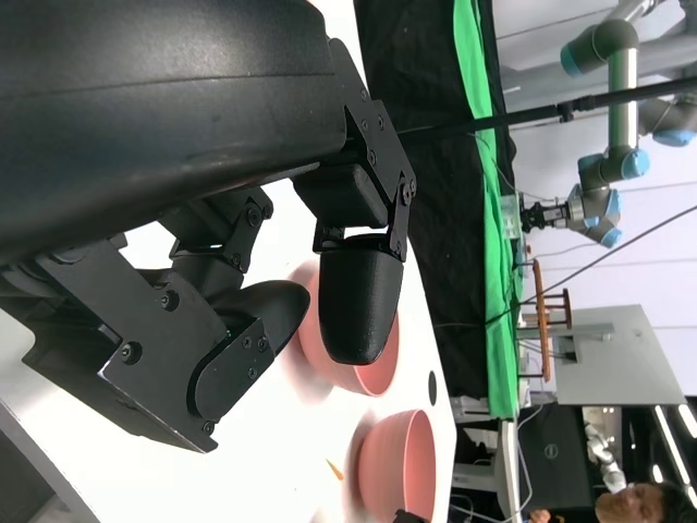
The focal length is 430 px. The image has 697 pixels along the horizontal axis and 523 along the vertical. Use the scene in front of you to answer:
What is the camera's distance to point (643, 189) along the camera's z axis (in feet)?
6.687

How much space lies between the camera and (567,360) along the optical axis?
1.665 m

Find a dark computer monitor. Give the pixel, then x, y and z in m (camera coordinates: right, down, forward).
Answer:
(561,459), at (0.706, 0.675, 1.460)

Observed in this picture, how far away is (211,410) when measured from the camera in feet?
0.300

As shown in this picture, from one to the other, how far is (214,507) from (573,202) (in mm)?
1389

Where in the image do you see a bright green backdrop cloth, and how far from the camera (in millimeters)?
[496,251], 1041 millimeters

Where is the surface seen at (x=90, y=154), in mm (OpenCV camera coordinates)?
(-33, -13, 53)

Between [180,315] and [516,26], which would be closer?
[180,315]

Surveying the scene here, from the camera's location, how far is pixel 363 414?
45.1cm

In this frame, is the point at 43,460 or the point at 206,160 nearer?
the point at 206,160

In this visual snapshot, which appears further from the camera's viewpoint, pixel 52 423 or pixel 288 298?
pixel 52 423

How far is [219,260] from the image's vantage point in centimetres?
12.6

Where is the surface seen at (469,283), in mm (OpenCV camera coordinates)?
(283, 55, 1061)

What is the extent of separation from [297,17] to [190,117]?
0.036 metres

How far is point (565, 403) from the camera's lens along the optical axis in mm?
1515

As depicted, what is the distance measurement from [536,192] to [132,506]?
2243 millimetres

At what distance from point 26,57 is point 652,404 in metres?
1.759

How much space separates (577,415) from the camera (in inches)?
59.86

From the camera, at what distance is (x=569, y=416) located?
1529 millimetres
